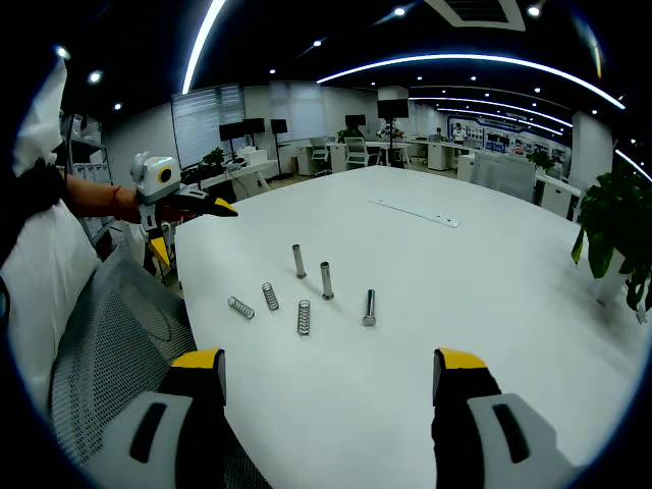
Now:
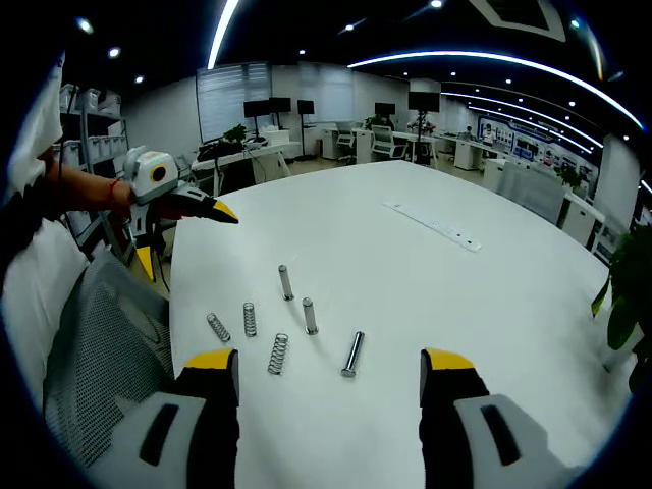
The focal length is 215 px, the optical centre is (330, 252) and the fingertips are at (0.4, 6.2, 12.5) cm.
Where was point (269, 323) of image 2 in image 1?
[288, 297]
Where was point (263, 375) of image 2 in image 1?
[292, 338]
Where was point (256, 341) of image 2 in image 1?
[279, 313]
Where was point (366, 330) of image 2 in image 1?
[375, 289]
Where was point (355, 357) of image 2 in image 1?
[373, 306]
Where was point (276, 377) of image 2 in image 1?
[305, 337]
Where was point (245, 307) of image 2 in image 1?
[263, 287]
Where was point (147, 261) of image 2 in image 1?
[162, 249]
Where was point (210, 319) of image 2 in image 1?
[231, 302]
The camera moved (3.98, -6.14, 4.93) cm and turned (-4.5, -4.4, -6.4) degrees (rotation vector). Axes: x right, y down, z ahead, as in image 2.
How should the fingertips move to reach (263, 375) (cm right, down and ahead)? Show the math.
Match in image 1: (292, 338)
Lens distortion: too large to triangulate
Depth ≈ 21.4 cm
Right of the camera ≈ -7.9 cm
Down from the camera ≈ 14.4 cm
From the fingertips = (right, down, depth) - fingertips = (-7.9, 14.4, 21.4) - (0.4, 6.2, 12.5) = (-8.3, 8.2, 8.9) cm
Between the fingers? no
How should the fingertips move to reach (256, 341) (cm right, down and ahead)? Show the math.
Match in image 1: (279, 313)
Lens distortion: too large to triangulate
Depth ≈ 25.4 cm
Right of the camera ≈ -9.7 cm
Down from the camera ≈ 11.8 cm
From the fingertips = (right, down, depth) - fingertips = (-9.7, 11.8, 25.4) - (0.4, 6.2, 12.5) = (-10.1, 5.6, 12.9) cm
Between the fingers? no
